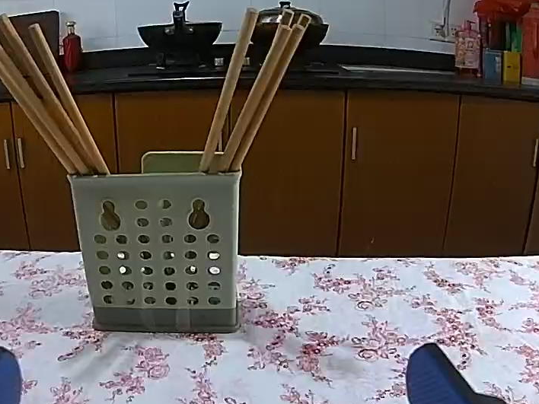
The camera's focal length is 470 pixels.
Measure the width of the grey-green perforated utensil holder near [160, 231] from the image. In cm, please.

12.9 centimeters

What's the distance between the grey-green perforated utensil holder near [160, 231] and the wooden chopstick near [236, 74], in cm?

14.0 centimeters

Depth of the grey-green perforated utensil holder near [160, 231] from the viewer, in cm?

36.8 centimeters

